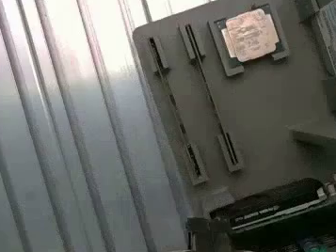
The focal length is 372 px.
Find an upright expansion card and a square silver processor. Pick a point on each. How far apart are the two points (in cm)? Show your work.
Upright expansion card: pixel (276, 203), depth ≈ 29.2 cm
Square silver processor: pixel (250, 35), depth ≈ 34.7 cm
Difference in the image plane ≈ 14.5 cm
Depth difference = 34.7 - 29.2 = 5.5 cm
Straight-line distance = sqrt(difference in the image plane^2 + depth difference^2) = sqrt(14.5^2 + 5.5^2) = 15.5 cm
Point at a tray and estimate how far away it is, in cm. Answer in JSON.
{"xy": [276, 110], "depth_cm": 35.9}
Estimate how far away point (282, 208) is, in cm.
29.1
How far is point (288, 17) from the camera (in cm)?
36.0
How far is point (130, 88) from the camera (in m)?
0.364
